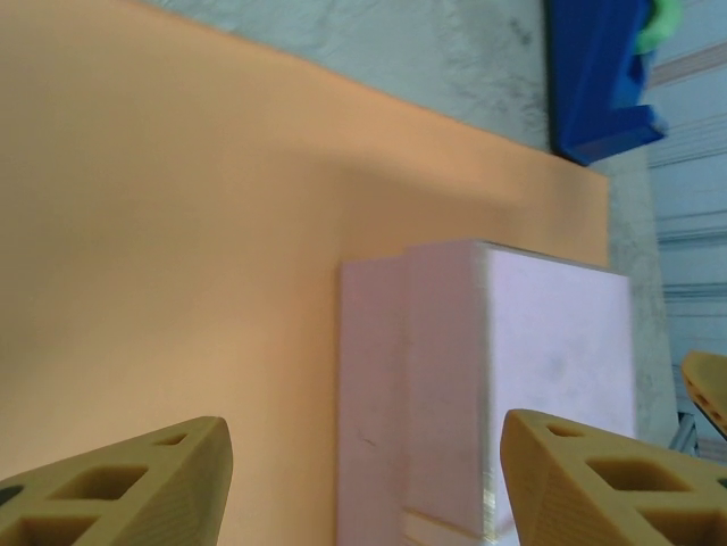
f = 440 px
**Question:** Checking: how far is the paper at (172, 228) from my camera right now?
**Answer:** roughly 13.9 cm

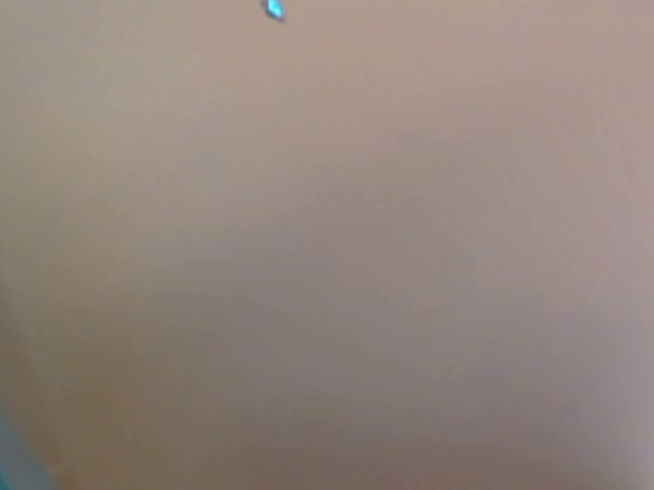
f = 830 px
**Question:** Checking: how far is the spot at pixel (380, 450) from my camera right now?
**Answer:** roughly 8.2 cm

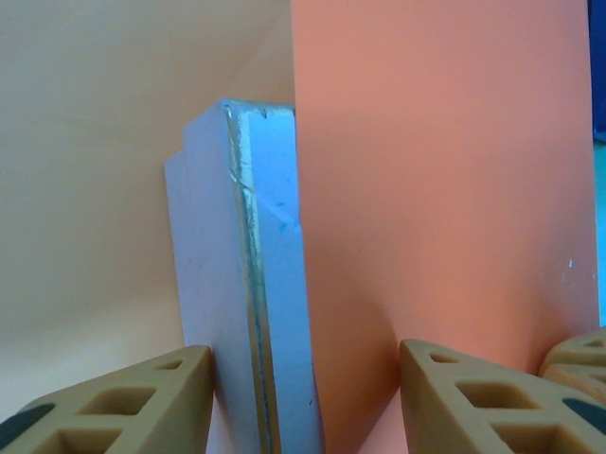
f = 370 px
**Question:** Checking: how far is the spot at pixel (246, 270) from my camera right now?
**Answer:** roughly 6.7 cm

